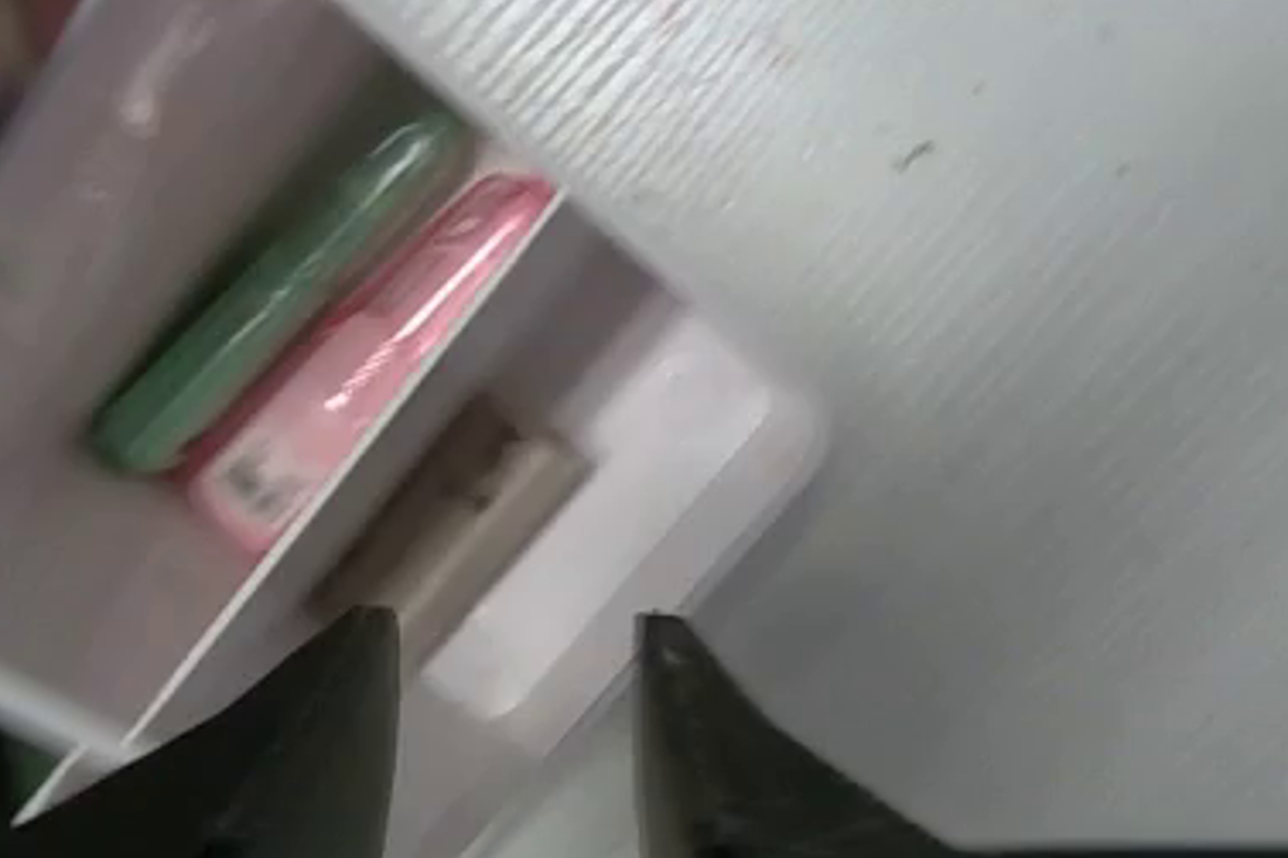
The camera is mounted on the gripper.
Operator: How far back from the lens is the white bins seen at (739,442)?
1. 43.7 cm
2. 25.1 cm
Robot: 2. 25.1 cm
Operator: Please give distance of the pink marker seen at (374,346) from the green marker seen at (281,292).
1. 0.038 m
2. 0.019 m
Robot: 2. 0.019 m
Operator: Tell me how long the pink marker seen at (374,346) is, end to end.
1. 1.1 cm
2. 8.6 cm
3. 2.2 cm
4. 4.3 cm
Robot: 2. 8.6 cm
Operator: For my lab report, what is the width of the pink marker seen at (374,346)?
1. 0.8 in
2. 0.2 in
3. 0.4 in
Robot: 1. 0.8 in
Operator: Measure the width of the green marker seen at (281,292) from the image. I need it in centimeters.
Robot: 1.4 cm.
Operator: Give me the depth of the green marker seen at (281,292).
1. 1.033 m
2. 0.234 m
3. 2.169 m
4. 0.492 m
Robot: 2. 0.234 m
